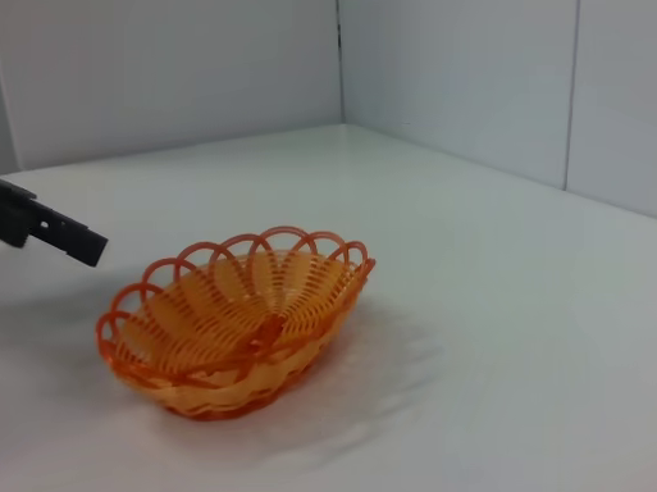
depth of the basket at (232, 320)	44.4 centimeters
point (562, 238) depth from viewpoint	58.2 centimeters
the basket at (232, 320) → point (474, 324) length	14.2 centimeters
Distance (point (218, 354), point (507, 212))	32.7 centimeters
distance from camera to point (218, 354)	41.7 centimeters
far object point (474, 324) vs point (507, 212)	Point (507, 212)
nearer the camera, point (144, 206) or point (516, 369)	Point (516, 369)
point (562, 238) → point (516, 369) length	20.6 centimeters
